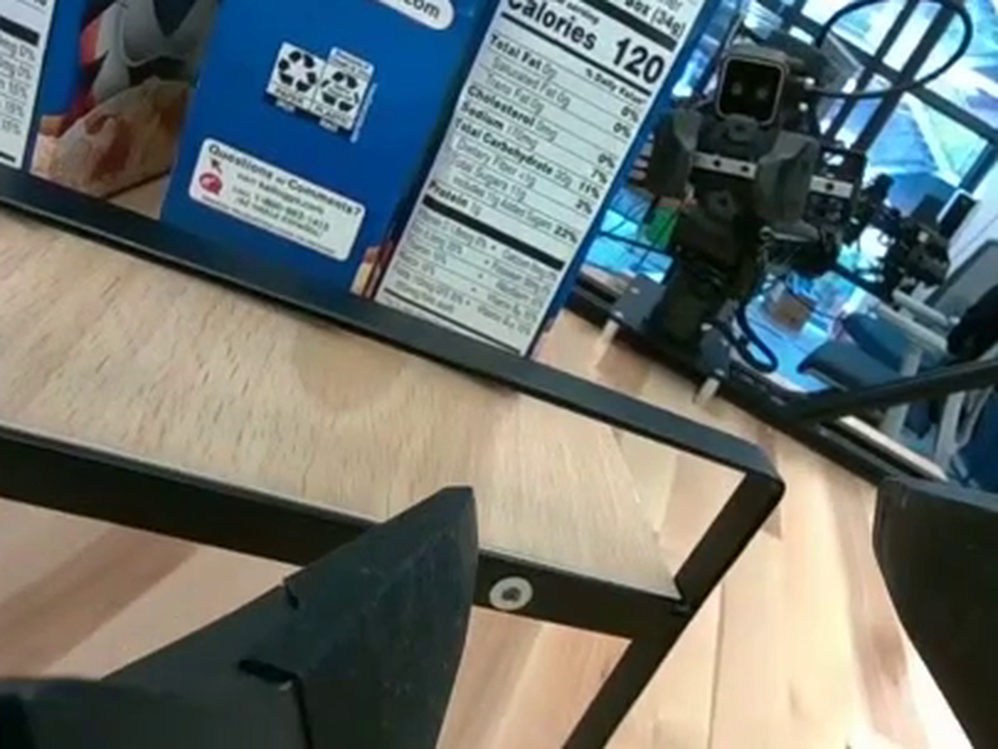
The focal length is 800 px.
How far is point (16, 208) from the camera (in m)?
0.16
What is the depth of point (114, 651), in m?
0.28
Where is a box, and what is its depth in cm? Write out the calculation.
Position in the image: (343, 38)
Endpoints: (213, 37), (441, 117)
Apparent size = sqrt((441 - 213)^2 + (117 - 37)^2) = 242 px
Real size ≈ 4.6 cm
Depth = focal length * real size / apparent size = 800 * 4.6 / 242 = 15.2 cm
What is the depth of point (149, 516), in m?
0.13
